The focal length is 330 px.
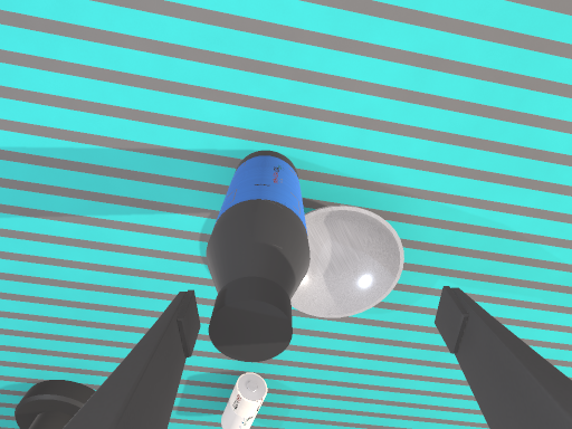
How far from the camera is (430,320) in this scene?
0.321 metres

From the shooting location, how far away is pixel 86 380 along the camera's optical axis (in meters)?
0.351

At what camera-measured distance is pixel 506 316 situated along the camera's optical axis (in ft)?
1.053

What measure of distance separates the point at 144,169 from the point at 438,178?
0.744ft

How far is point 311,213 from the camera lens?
0.769 ft

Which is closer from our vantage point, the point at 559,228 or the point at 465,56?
the point at 465,56

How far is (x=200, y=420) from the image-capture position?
38.4cm

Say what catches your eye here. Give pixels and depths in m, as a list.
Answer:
- bowl (348, 261): 0.285 m
- battery (245, 401): 0.321 m
- bottle (257, 258): 0.132 m

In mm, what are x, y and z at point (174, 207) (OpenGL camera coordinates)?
(-89, 6, -264)

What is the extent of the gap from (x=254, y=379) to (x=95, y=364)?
165mm

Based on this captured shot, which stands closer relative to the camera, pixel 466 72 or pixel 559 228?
pixel 466 72

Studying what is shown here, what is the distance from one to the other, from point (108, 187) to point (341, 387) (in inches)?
12.19

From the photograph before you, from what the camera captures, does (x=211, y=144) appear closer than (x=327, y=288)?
Yes

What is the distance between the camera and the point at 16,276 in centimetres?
29.0

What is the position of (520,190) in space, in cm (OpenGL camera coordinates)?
(18.7, 1.9, -26.2)

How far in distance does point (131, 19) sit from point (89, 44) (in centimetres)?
3.2

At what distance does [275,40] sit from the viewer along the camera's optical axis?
213mm

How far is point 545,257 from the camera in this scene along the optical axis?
11.46 inches
